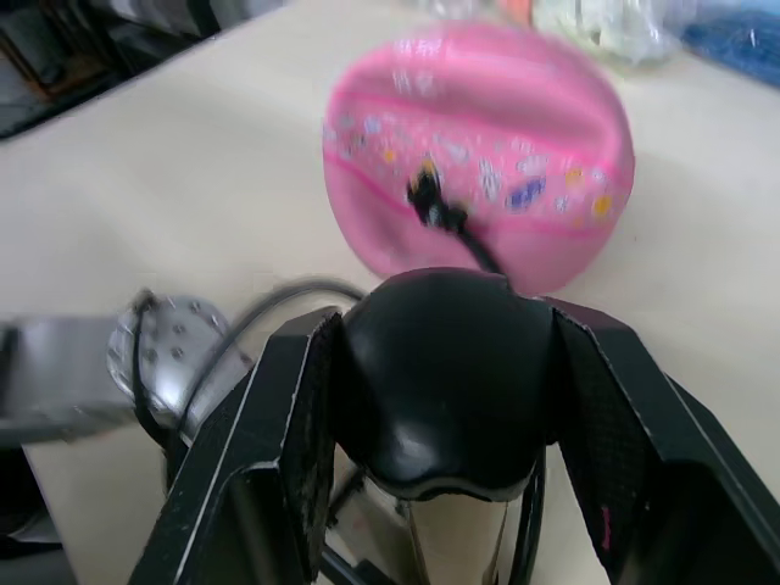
The black handle has a width of 3.7 centimeters.
The black handle has a depth from the camera of 7.4 centimeters.
